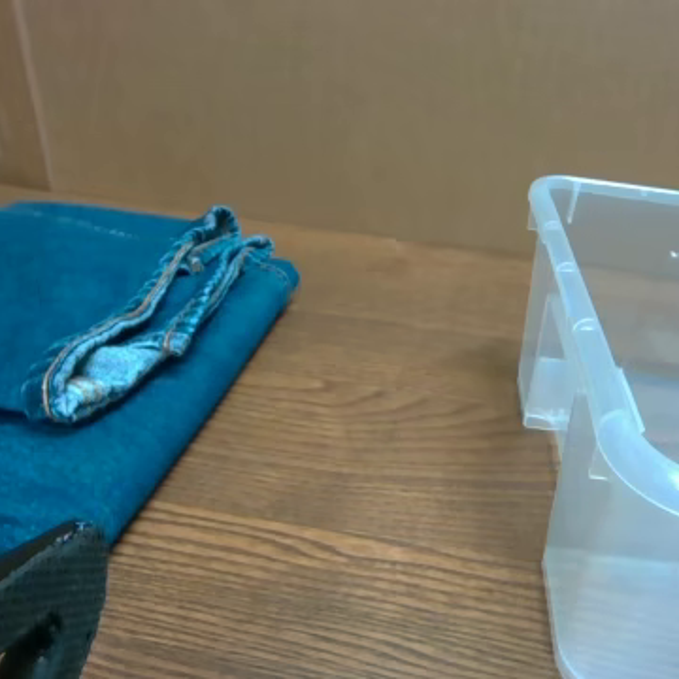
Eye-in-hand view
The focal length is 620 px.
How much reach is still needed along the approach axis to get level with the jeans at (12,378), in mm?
Approximately 182 millimeters.

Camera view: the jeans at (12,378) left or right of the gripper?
Confirmed: left.

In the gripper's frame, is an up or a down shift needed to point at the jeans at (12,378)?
Shift down.

